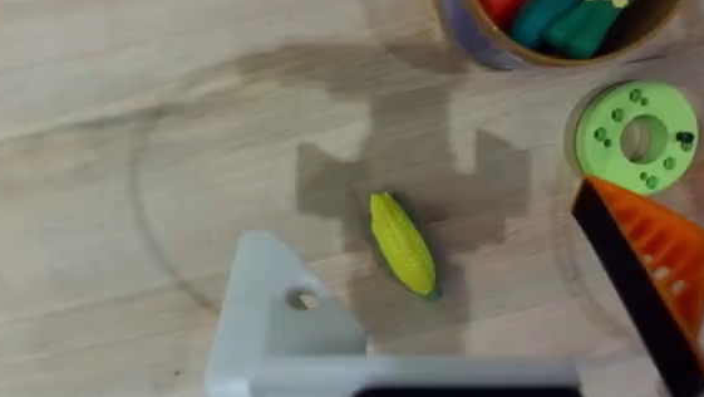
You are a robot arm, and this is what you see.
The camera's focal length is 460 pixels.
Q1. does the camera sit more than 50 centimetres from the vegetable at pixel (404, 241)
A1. No

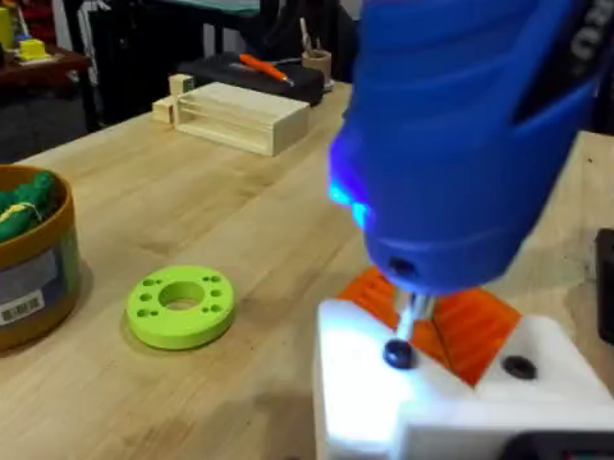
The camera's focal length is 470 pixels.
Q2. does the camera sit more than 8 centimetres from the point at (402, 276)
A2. Yes

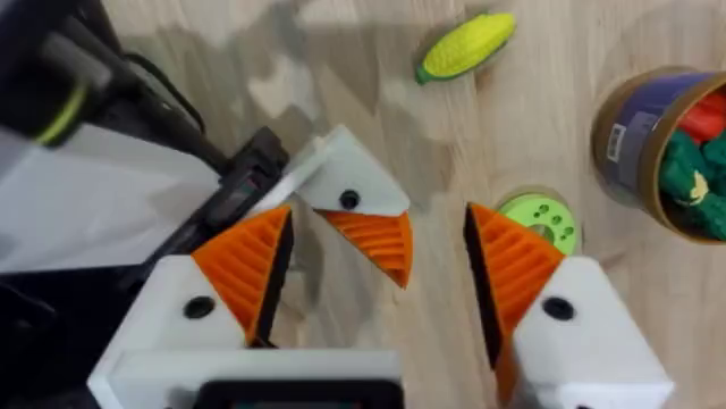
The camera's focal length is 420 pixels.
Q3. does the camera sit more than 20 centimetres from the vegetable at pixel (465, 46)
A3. Yes

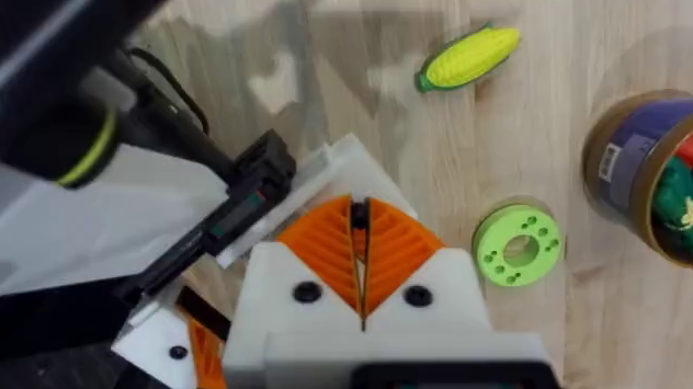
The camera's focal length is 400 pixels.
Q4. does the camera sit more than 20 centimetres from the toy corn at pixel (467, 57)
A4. Yes

